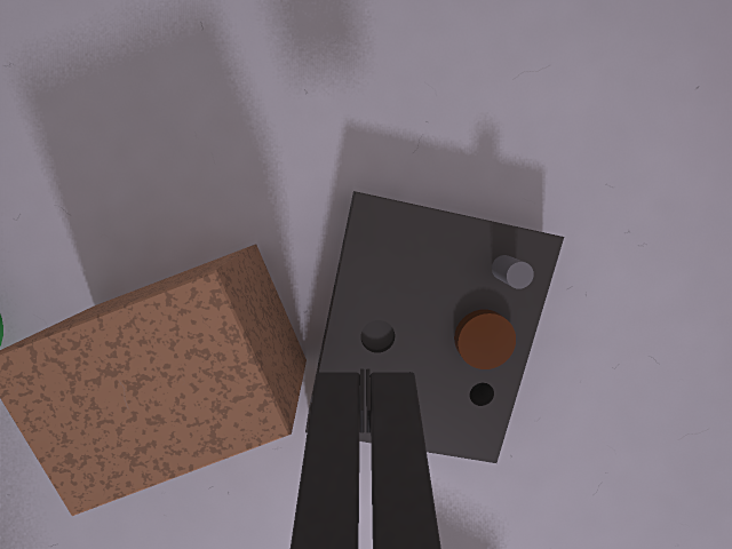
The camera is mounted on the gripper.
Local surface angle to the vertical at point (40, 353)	90 deg
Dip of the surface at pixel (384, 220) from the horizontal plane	0 deg
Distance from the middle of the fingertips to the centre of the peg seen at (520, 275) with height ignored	0.07 meters
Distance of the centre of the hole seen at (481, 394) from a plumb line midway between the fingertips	0.07 meters
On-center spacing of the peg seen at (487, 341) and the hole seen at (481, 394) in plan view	0.03 meters
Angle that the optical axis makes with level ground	78 deg
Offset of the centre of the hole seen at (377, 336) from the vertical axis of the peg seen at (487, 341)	0.05 meters
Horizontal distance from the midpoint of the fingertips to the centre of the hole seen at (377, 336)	0.01 meters
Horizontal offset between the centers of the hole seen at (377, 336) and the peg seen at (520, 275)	0.06 meters
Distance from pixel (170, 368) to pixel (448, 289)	0.11 meters
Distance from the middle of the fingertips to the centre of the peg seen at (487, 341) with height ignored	0.06 meters
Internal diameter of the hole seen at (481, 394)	0.01 meters
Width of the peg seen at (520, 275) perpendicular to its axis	0.01 meters
